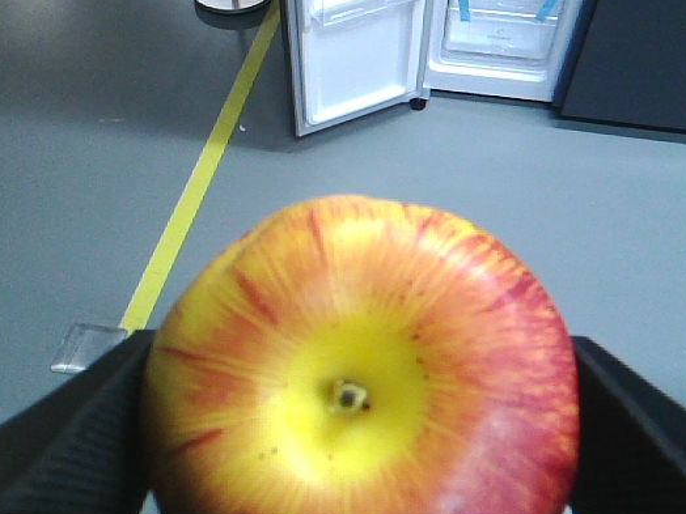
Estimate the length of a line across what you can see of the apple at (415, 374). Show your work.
True size ≈ 6.8 cm
Edges: (145, 374), (575, 374)
Size in the image = 575 − 145 = 430 px
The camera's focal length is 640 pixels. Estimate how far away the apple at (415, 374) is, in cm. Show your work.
Depth = focal length × true size / size in the image = 640 × 6.8 / 430 = 10.1 cm
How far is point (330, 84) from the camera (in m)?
1.617
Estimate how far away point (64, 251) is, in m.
1.505
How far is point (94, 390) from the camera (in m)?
0.097
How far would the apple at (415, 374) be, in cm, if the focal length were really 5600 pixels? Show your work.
Depth = focal length × true size / size in the image = 5600 × 6.8 / 430 = 88.6 cm
